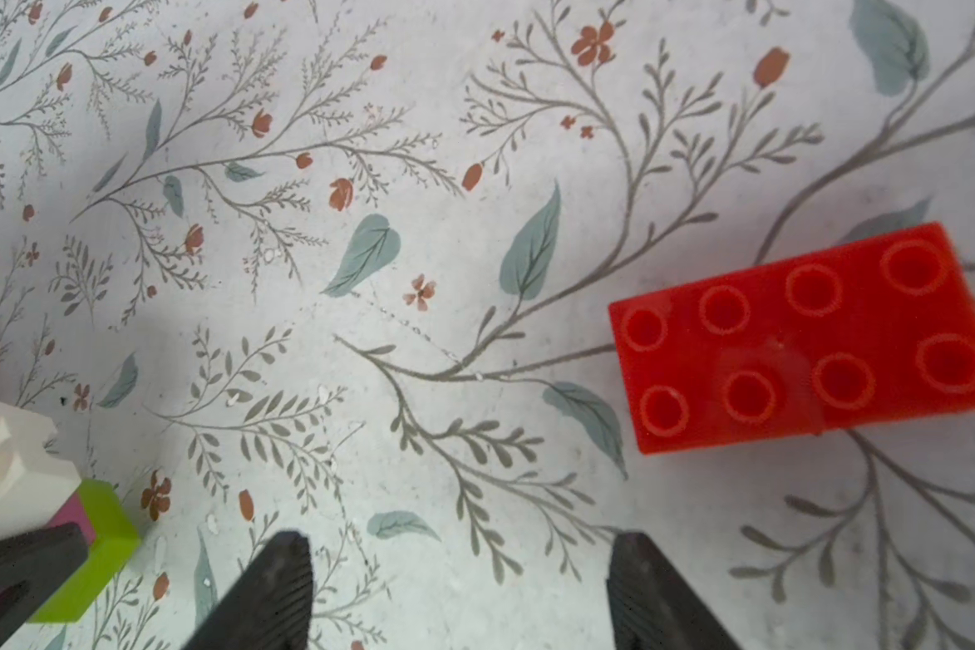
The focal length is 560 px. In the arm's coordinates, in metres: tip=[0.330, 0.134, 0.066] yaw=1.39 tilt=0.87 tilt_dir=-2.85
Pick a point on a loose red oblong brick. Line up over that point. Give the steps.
Loose red oblong brick: at (808, 342)
Going straight down, the gripper lands at: (566, 519)
Gap right in the picture: about 0.057 m
Gap up in the picture: about 0.036 m
Picture right, in the arm's axes = (cos(yaw), sin(yaw)) = (cos(1.39), sin(1.39)) = (0.180, 0.984)
Picture up, in the arm's axes = (-sin(yaw), cos(yaw)) = (-0.984, 0.180)
Move = gap right * picture right + gap up * picture up = 0.057 * (0.180, 0.984) + 0.036 * (-0.984, 0.180) = (-0.025, 0.063) m
Goal = tip + move = (0.330, 0.134) + (-0.025, 0.063) = (0.305, 0.197) m
Length of the move = sqrt((-0.025)^2 + 0.063^2) = 0.068 m
Lined up before moving (within 0.02 m)? 0.068 >= 0.02, so no
